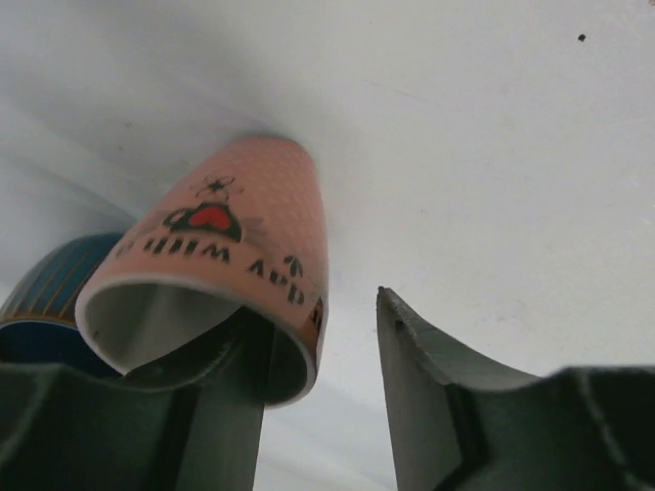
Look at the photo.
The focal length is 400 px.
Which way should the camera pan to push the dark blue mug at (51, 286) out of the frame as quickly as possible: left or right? Right.
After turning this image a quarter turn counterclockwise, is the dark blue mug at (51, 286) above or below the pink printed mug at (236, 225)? Below.
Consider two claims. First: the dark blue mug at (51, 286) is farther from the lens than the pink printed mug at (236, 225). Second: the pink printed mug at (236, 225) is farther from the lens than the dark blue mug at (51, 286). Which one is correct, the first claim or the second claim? The first claim.
